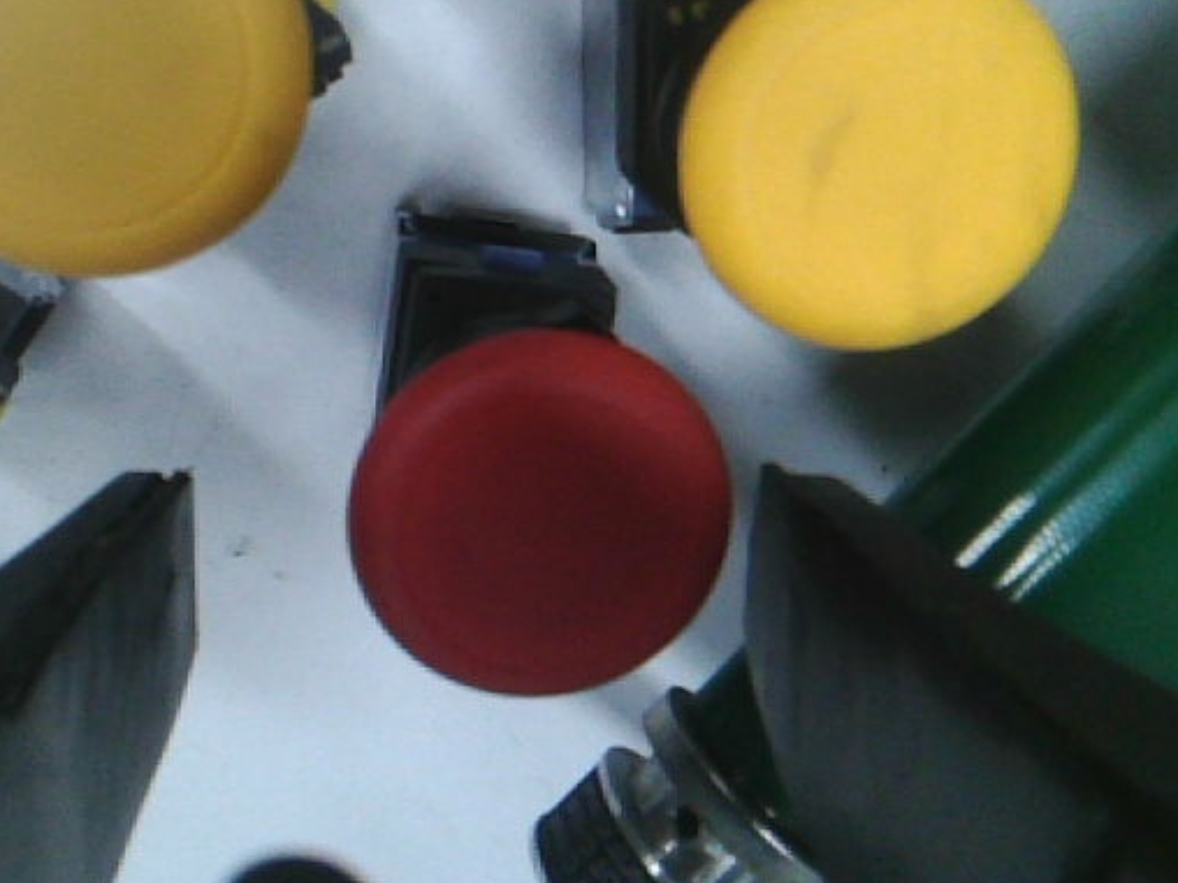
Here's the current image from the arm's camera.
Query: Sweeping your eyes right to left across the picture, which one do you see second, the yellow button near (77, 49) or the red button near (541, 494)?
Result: The yellow button
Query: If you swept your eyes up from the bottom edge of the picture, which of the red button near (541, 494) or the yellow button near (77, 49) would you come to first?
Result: The red button
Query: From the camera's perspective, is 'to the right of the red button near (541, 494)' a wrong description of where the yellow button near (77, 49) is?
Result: Yes
